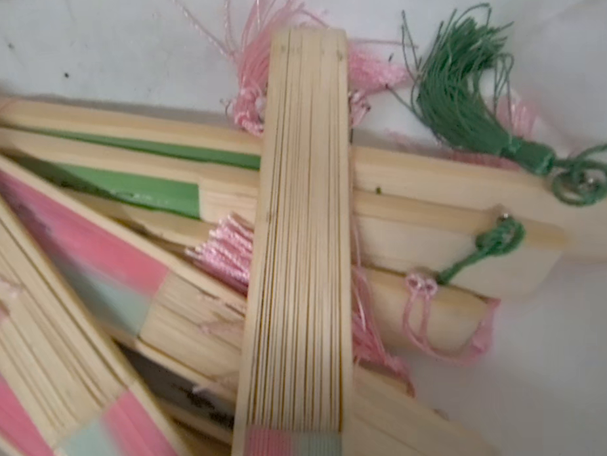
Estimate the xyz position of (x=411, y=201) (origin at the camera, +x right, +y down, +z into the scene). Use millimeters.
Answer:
(34, -7, 148)

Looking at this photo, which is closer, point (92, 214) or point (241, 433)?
point (241, 433)

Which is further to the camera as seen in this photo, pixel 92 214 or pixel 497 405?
pixel 497 405

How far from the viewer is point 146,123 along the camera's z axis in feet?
0.473

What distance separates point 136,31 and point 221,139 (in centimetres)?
6.2

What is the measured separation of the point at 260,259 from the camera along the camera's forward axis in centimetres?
12.6

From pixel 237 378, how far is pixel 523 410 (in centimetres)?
10.0

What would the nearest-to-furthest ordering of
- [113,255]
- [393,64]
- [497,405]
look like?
1. [113,255]
2. [497,405]
3. [393,64]

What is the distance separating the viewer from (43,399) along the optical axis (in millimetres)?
110

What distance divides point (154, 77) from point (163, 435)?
0.121 m

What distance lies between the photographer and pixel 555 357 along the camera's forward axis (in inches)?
6.35

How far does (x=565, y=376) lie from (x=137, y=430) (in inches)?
5.59

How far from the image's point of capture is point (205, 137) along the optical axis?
142 mm

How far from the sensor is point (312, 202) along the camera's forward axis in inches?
5.26

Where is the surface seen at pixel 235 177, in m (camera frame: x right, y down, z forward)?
(-0.022, -0.015, 0.138)

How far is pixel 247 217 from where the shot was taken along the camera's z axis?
5.44 inches

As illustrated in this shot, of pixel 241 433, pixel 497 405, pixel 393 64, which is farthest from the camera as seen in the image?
pixel 393 64

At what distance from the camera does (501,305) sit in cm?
16.5

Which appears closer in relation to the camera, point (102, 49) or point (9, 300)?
point (9, 300)

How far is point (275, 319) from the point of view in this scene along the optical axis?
0.397 feet

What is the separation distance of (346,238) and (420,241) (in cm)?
3.1

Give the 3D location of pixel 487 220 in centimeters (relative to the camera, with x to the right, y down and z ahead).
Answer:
(5.7, -0.2, 14.8)
